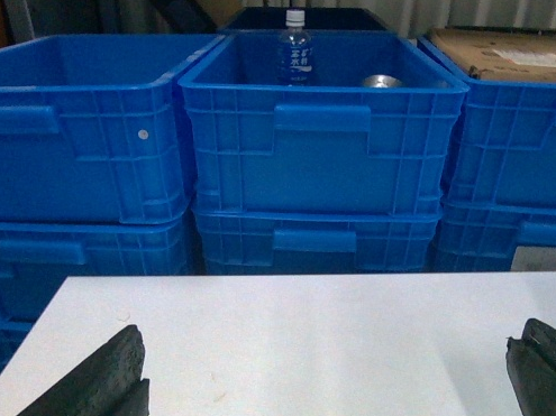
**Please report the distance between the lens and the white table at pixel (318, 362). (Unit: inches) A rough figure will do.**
17 inches from the camera.

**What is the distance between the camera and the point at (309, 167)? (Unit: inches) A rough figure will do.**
That's 21 inches.

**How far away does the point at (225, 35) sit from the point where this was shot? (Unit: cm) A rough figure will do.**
Depth: 81 centimetres.

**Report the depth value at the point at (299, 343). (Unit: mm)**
About 442 millimetres.

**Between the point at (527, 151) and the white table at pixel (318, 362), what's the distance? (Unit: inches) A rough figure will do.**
Just about 14 inches.

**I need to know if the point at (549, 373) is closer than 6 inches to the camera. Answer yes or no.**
yes

